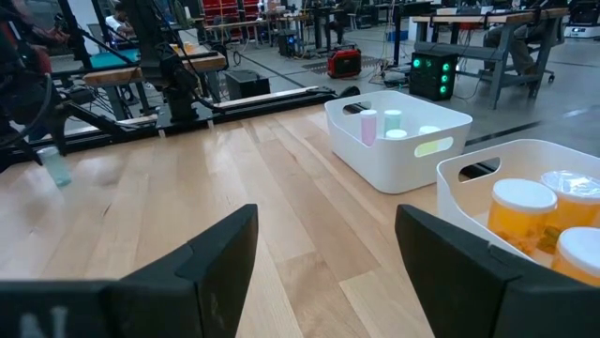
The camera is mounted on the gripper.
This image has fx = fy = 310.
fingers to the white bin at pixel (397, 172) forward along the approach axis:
25.7 centimetres
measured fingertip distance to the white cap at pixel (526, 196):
23.6 centimetres
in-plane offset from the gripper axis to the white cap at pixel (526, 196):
Right by 18.3 centimetres / down by 5.6 centimetres
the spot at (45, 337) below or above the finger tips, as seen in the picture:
Below
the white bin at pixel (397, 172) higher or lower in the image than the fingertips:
Higher
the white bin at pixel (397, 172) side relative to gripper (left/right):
Right
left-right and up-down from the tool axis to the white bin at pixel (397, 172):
Right by 11.0 centimetres / down by 8.0 centimetres
